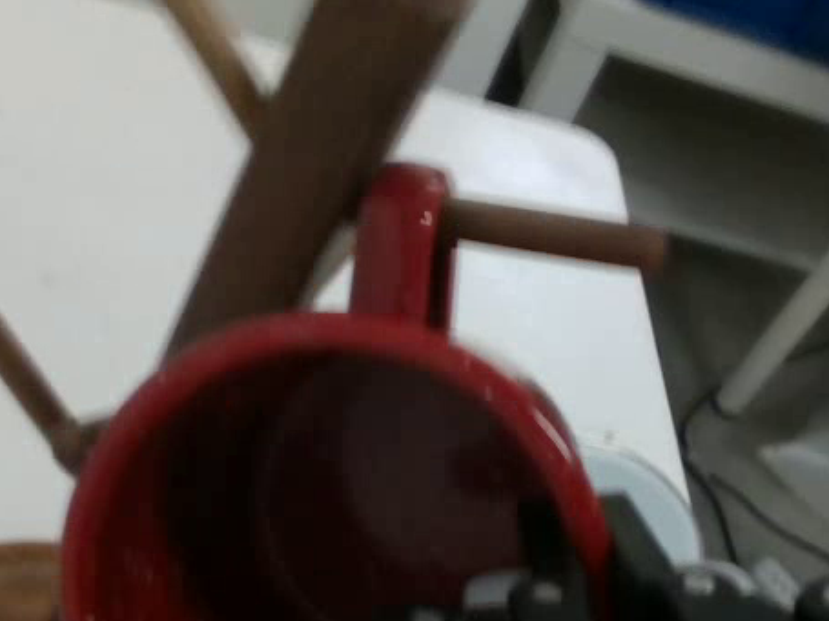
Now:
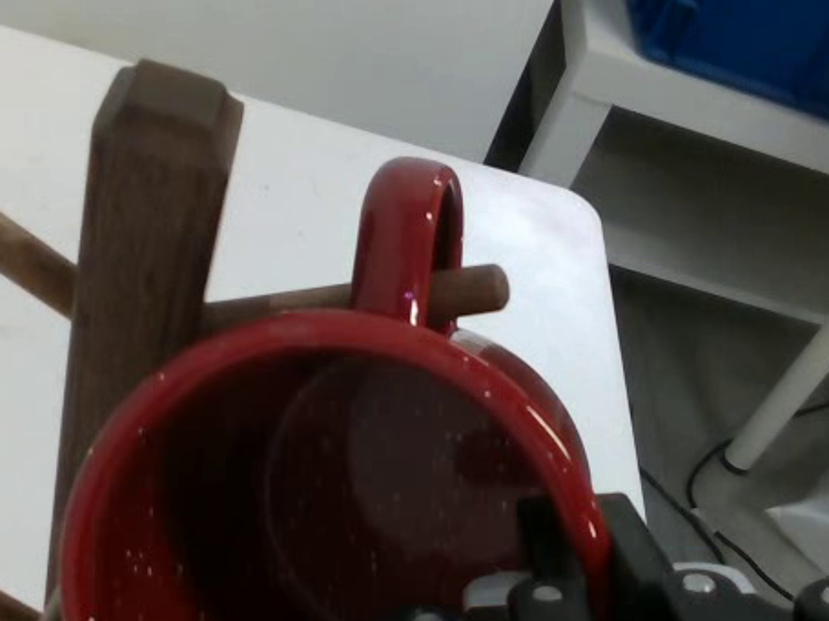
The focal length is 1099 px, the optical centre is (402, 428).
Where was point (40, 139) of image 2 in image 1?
[64, 86]
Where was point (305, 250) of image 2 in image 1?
hidden
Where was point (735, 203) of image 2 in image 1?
[724, 149]
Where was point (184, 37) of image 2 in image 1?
out of view
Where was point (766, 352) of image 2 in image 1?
[753, 298]
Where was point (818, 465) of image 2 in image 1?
[807, 408]
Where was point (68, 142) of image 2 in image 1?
[91, 89]
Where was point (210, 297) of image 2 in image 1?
hidden
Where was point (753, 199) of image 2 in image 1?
[741, 145]
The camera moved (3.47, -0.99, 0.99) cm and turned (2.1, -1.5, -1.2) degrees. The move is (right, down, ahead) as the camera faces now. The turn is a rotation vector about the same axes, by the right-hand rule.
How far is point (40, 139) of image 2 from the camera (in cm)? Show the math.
In image 1: (64, 86)
Lens distortion: small
Corrected for the turn = (64, 86) rotated by (-2.1, 1.5, 1.2) degrees = (105, 126)
Disparity in x = 105 - 40 = 65 px
Pixels from centre = 105 - 402 = -297 px
Depth = (focal length * move right - pixels from centre * move ahead) / disparity = (1099 * 3.47 - (-297) * 0.99) / 65 = (3813.53 - (-294.03)) / 65 = 4107.56 / 65 = 63.2 cm
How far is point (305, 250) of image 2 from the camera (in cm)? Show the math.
In image 1: hidden, so can't triangulate
Depth by eye ~ 64.3 cm
